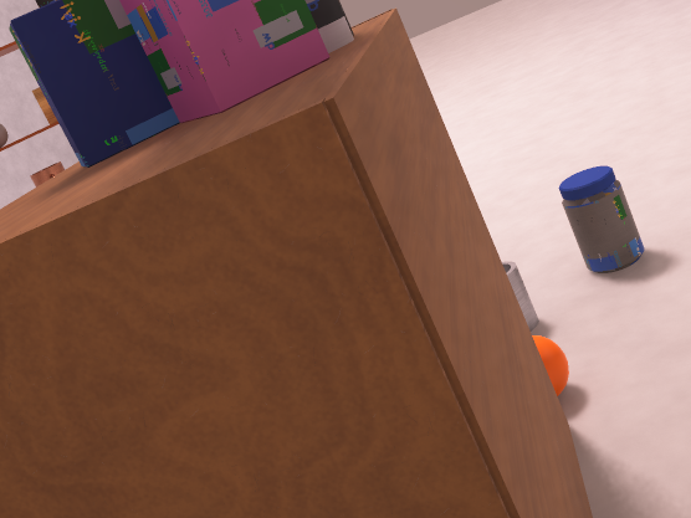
is the jar seen at (600, 220) more distant from the lens than the box seen at (93, 72)
True or false?
Answer:
True.
Tell me if the spot at pixel (152, 385) is farther away than the spot at pixel (569, 460). True or false?
Answer:
False.
What margin of depth does the spot at pixel (552, 178) have over the spot at pixel (256, 0)?
Answer:
1043mm.
Could you work out the distance between the jar seen at (600, 220) and the box seen at (93, 72)?
Answer:
677mm.
The spot at pixel (574, 184) or the spot at pixel (250, 390): which one is nearer the camera?
Answer:
The spot at pixel (250, 390).
